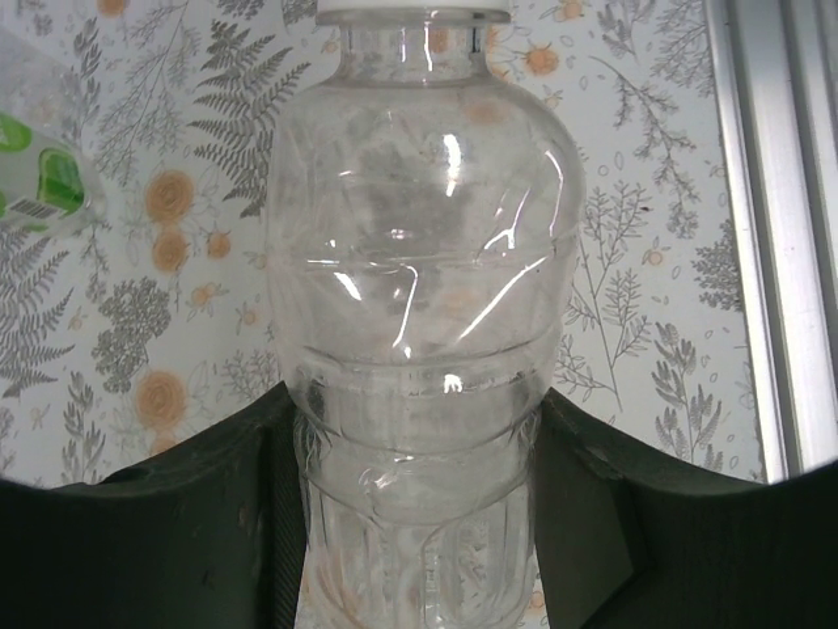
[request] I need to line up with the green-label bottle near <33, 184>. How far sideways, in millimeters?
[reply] 247 mm left.
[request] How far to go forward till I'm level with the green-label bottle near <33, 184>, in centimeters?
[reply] About 18.8 cm.
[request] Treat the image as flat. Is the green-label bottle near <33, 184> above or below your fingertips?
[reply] Above.
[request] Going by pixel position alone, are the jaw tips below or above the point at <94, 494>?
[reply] Above.
